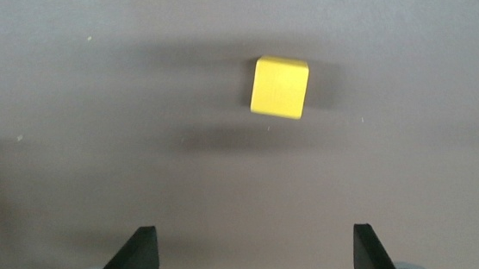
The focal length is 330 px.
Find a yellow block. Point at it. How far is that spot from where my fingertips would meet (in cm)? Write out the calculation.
Where the fingertips would meet: pixel (255, 231), depth ≈ 16.4 cm
Yellow block: pixel (280, 78), depth ≈ 31.7 cm
Ahead = object depth - fingertip depth = 31.7 - 16.4 = 15.3 cm
Right of the fingertips ≈ 1.3 cm
Down from the fingertips ≈ -9.0 cm
Distance = √(ahead² + right² + down²) = √(15.3² + 1.3² + (-9.0)²) = 17.8 cm
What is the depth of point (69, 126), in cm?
38.9
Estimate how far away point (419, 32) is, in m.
0.34
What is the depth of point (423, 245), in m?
0.40
